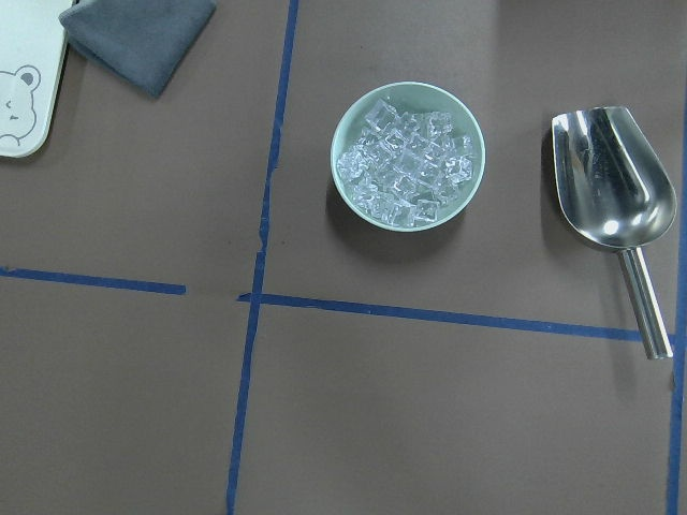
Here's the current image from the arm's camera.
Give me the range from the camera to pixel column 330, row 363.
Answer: That's 18.9 inches.
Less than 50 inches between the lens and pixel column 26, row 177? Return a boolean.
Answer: True
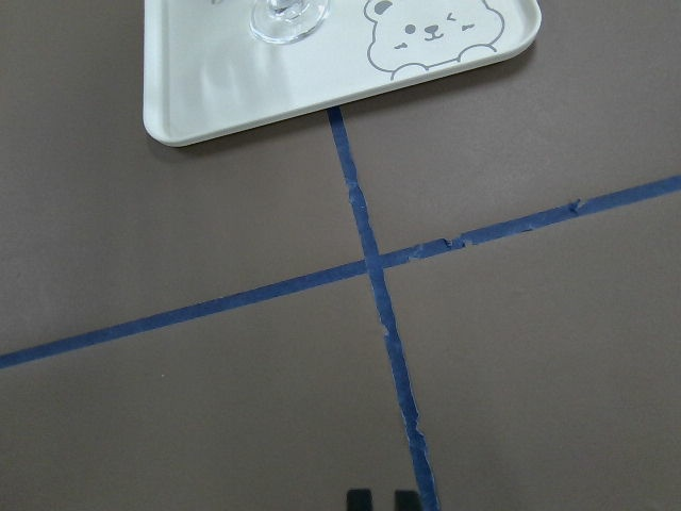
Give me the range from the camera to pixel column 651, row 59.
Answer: That's 13.1 inches.
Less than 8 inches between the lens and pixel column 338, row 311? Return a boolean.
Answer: False
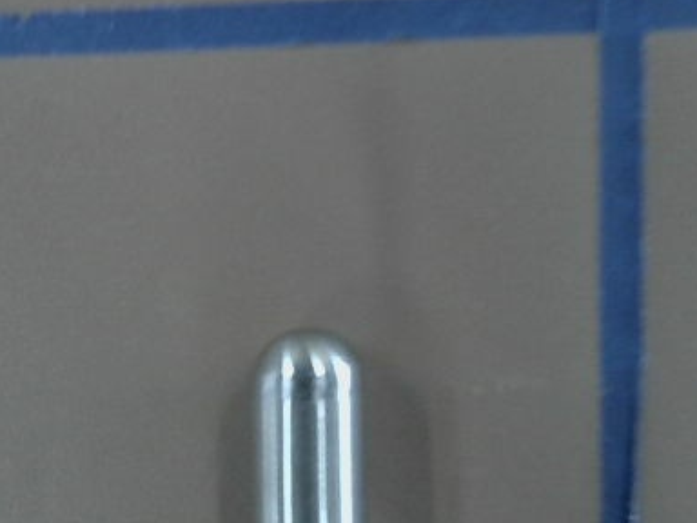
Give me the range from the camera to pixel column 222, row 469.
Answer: That's 8.3 inches.
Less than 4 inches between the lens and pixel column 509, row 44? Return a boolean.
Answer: False
